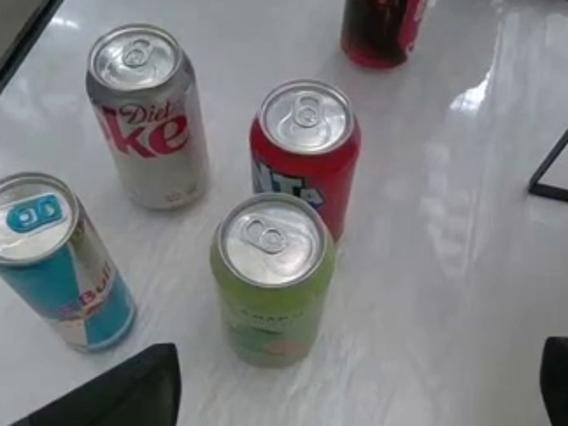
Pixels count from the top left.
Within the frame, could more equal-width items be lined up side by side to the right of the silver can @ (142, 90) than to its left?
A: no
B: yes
B
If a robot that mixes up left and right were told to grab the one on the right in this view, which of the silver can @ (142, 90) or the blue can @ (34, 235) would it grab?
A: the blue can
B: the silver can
A
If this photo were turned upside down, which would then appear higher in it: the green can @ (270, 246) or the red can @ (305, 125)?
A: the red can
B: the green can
B
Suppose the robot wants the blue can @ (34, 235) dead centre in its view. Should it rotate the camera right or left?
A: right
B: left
B
